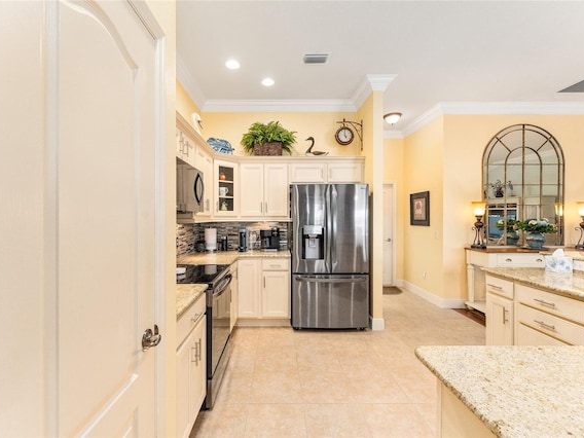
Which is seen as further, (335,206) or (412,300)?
(412,300)

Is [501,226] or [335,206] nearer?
[335,206]

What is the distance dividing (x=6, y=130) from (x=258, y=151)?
362cm

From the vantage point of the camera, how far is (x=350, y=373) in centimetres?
264

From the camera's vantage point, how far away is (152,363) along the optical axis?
43.6 inches

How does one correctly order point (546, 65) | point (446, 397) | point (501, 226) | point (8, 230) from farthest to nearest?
1. point (501, 226)
2. point (546, 65)
3. point (446, 397)
4. point (8, 230)

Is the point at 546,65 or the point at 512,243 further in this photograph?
the point at 512,243

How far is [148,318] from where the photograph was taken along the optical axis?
1.08 meters

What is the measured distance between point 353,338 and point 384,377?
0.85m

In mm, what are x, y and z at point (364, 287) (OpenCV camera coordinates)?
(875, 820, 3616)

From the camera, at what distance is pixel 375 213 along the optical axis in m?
3.66

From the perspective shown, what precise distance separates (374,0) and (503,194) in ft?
11.5

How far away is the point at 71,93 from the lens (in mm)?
703

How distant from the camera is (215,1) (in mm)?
2365

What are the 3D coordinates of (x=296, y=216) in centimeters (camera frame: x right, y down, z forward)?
(6, -3, 363)

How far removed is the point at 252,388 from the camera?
2429 millimetres

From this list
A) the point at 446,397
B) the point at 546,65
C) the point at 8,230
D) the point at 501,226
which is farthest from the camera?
the point at 501,226

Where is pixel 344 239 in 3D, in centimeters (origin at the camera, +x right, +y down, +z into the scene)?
(64, 24, 361)

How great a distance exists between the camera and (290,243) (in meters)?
4.07

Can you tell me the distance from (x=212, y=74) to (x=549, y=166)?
4902 mm

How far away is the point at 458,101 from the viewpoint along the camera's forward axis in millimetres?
4335

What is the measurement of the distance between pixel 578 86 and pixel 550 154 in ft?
3.23

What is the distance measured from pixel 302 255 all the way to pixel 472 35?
9.11 feet
